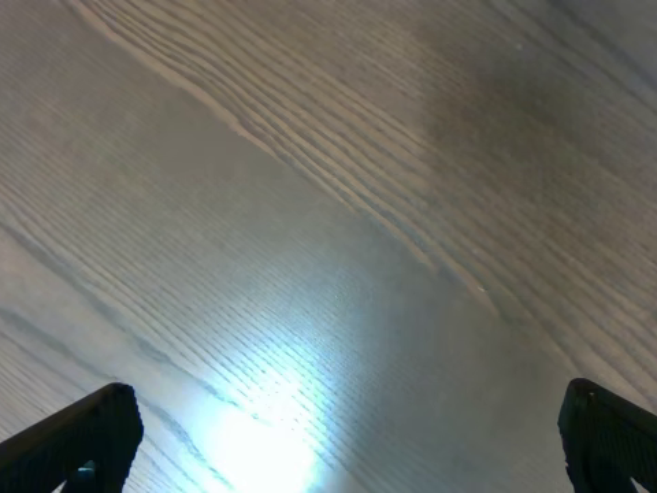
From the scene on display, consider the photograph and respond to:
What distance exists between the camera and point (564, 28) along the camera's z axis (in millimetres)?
344

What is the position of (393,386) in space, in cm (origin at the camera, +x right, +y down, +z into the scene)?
(5.3, 11.4, 36.0)

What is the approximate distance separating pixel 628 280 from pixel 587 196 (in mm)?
72

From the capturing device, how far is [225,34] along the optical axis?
37.6 cm

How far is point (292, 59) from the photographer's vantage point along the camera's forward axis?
369 mm

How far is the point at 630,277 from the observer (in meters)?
0.338

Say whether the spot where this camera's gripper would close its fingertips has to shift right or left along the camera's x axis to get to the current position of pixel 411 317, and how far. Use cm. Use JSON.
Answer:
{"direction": "right", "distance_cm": 6.6}

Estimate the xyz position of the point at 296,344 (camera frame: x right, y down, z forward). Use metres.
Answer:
(-0.026, 0.081, 0.369)

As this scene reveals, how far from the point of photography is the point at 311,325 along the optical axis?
368 millimetres

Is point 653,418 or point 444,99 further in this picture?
point 444,99

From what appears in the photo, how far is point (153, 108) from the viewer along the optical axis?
0.383m

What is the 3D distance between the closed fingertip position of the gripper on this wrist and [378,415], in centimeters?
28.9

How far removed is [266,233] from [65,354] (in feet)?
0.689

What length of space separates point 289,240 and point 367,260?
6.7 cm

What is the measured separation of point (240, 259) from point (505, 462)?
0.271m

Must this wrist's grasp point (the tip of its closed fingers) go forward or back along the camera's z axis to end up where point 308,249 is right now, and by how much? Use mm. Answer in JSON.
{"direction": "forward", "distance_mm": 272}

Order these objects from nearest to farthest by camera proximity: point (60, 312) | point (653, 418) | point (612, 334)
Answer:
point (653, 418)
point (612, 334)
point (60, 312)

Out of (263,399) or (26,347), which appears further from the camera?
(26,347)

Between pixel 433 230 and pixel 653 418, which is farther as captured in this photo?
pixel 433 230

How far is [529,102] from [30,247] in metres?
0.441

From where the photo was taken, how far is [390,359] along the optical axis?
1.181 ft

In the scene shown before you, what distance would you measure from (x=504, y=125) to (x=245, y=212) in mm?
221

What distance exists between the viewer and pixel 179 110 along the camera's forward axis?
1.248 ft

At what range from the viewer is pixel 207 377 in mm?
378

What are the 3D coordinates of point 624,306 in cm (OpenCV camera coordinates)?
(23.1, 4.6, 33.8)

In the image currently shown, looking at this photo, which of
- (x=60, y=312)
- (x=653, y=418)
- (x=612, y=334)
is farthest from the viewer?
(x=60, y=312)

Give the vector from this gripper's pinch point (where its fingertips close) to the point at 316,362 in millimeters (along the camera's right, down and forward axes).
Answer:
(-11, 61, 272)
